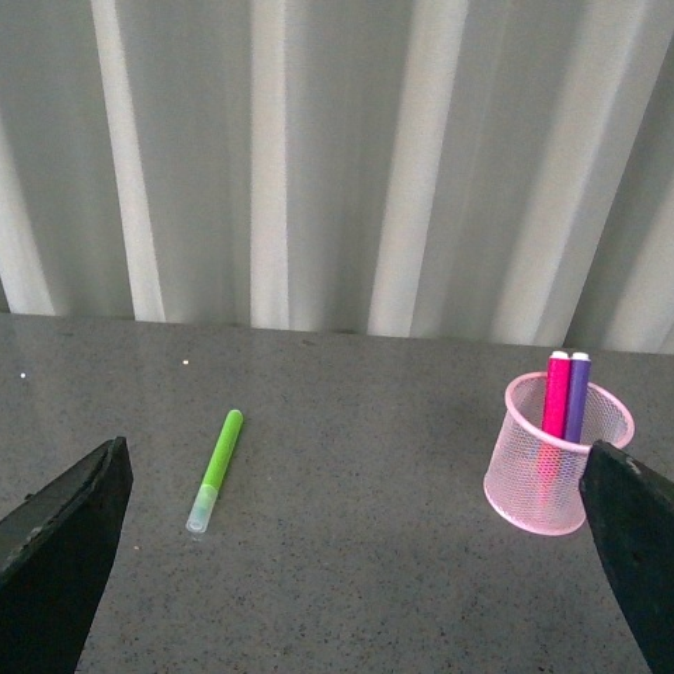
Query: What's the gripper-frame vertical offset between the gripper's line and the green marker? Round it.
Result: Down: 26 centimeters.
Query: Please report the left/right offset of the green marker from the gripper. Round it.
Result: Left: 8 centimeters.
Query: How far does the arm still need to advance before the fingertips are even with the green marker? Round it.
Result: Around 26 centimeters.
